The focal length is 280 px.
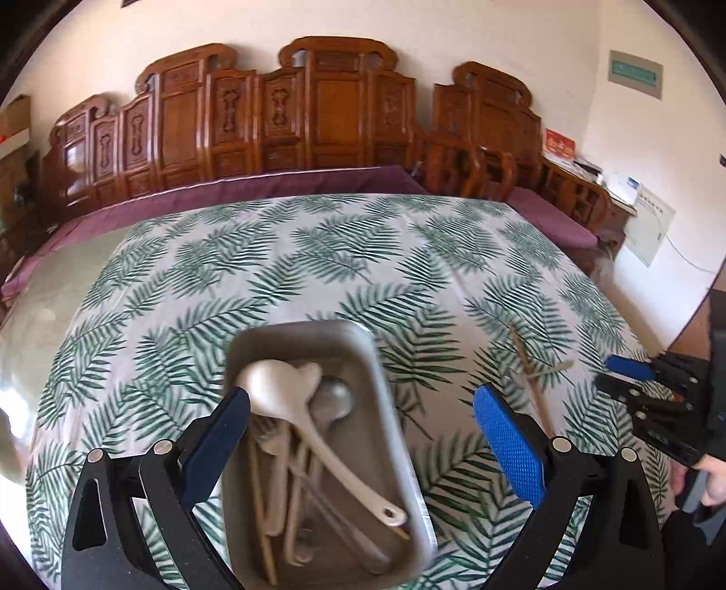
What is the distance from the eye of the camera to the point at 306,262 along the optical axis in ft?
1.277

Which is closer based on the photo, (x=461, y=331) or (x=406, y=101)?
(x=461, y=331)

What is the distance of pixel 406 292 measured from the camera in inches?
14.09

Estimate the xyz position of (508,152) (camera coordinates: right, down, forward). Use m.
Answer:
(0.782, -0.839, 1.173)

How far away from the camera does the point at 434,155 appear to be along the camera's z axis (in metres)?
0.892

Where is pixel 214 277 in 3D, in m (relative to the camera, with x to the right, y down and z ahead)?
(-0.207, -0.044, 0.351)

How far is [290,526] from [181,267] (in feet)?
1.247

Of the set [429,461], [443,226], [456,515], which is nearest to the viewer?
[456,515]

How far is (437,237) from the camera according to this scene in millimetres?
477

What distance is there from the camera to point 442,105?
3.363ft

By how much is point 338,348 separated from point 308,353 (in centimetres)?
2.9

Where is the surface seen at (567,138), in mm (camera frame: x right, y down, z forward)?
(1266, -1052, 1126)

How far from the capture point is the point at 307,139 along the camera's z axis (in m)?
1.009

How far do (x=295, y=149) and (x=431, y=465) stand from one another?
47.25 inches

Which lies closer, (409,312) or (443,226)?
(409,312)

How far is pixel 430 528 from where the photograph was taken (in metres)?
0.123

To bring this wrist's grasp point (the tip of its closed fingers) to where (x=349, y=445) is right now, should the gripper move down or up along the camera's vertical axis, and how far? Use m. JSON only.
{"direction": "down", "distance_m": 0.078}

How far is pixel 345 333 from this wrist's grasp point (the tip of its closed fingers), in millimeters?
114

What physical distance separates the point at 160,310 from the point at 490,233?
594 millimetres

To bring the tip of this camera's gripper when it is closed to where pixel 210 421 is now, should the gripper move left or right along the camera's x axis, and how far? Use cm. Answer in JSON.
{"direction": "left", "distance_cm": 5.3}

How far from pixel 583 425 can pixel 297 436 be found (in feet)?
0.998

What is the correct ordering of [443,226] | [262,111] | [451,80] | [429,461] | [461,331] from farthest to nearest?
[451,80] > [262,111] > [443,226] > [461,331] > [429,461]

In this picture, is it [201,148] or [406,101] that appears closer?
[201,148]

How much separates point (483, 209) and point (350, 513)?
0.675 metres

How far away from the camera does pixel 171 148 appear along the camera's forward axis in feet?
2.843

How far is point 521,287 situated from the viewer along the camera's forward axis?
0.392m

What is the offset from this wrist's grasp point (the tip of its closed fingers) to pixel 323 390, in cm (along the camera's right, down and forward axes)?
(-3.4, 3.7, 10.8)
